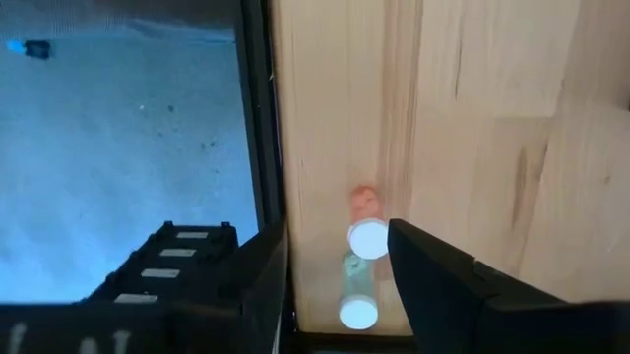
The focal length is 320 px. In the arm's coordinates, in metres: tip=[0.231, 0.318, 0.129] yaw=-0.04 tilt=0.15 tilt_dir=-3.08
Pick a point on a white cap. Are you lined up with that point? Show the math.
White cap: at (357, 309)
Where the gripper would land: (355, 133)
Gap right in the image ≈ 0.009 m
Gap up in the image ≈ -0.106 m
Image right, in the arm's axes = (cos(yaw), sin(yaw)) = (cos(-0.04), sin(-0.04)) = (0.999, -0.040)
Image up, in the arm's axes = (-sin(yaw), cos(yaw)) = (0.040, 0.999)
Move = gap right × image right + gap up × image up = 0.009 × (0.999, -0.040) + (-0.106) × (0.040, 0.999) = (0.005, -0.106) m
New position = tip + move = (0.231, 0.318) + (0.005, -0.106) = (0.236, 0.212) m
Distance to move = √(0.005² + (-0.106)²) = 0.106 m
Lined up (within 0.02 m)? 0.106 ≥ 0.02, so no
